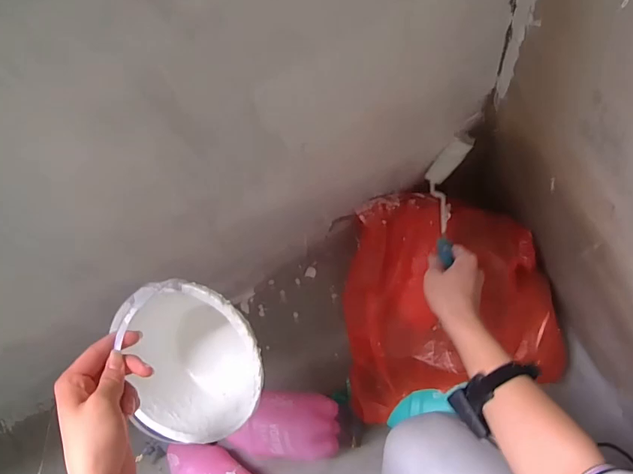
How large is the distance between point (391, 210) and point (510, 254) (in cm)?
21.8

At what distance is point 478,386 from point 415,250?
33.3 centimetres

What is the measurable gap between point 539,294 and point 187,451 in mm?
701

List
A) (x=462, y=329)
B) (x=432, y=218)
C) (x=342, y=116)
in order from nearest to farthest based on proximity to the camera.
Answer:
(x=462, y=329), (x=342, y=116), (x=432, y=218)

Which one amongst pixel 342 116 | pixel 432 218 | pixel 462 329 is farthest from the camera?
pixel 432 218

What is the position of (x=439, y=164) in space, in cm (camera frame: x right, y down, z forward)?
(21.0, -12.3, 76.3)

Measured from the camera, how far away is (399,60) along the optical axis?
1.665 ft

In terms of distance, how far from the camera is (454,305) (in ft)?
1.73

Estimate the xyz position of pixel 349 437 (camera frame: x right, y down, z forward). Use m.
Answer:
(0.050, 0.376, 0.802)

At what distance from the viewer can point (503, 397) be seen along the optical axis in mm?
440

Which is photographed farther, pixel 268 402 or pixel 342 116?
pixel 268 402

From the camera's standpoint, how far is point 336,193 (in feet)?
2.42

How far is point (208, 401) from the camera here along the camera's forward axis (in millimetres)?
561

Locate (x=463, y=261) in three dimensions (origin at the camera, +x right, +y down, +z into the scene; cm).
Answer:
(18.6, 3.4, 56.6)

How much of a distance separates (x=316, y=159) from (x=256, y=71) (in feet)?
0.70

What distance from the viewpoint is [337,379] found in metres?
0.88

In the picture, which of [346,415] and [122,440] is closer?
[122,440]

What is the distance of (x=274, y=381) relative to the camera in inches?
36.15

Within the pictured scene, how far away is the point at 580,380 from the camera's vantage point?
785 millimetres

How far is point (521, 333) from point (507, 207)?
23.8 cm

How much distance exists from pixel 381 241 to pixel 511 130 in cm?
28.5

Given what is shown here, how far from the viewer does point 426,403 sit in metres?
0.70
